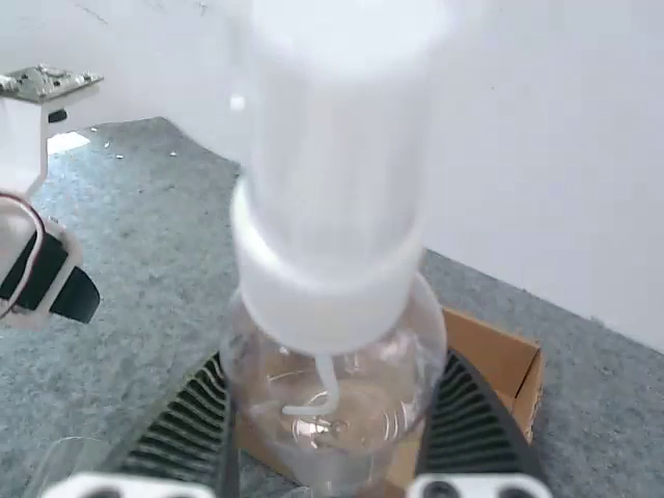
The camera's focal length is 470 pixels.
How long would a straight line from the box at (499, 357) to point (546, 330) be (mm)? Digits only.
=> 94
what is distance between point (546, 24) and point (512, 81)
(in mm) Digits only.
=> 51
The box at (499, 357) is how far from the camera (mm)? Digits only.
=> 351
Determine whether point (579, 39) is positioned farther from the camera than point (210, 101).
=> no
how far point (579, 39) from point (67, 364)
(in mm) Digits only.
=> 459
